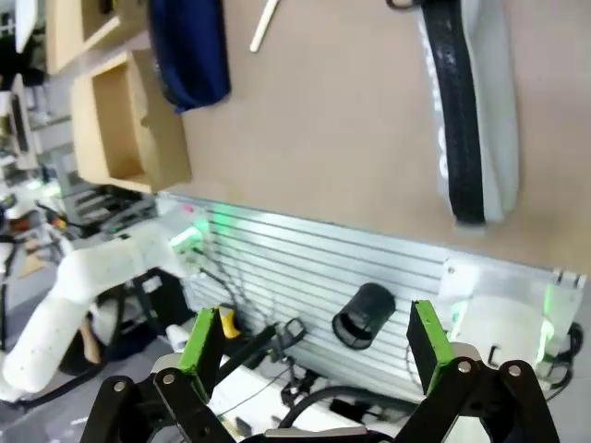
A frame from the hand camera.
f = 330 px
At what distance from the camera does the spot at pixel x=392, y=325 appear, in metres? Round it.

0.62 metres

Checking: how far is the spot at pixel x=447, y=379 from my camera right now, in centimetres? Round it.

8 centimetres

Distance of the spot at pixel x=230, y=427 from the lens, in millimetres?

1121 millimetres

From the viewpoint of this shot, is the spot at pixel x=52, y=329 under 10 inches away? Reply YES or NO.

NO

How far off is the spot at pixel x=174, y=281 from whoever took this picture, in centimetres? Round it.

219 centimetres

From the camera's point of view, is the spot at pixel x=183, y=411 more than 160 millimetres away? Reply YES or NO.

NO

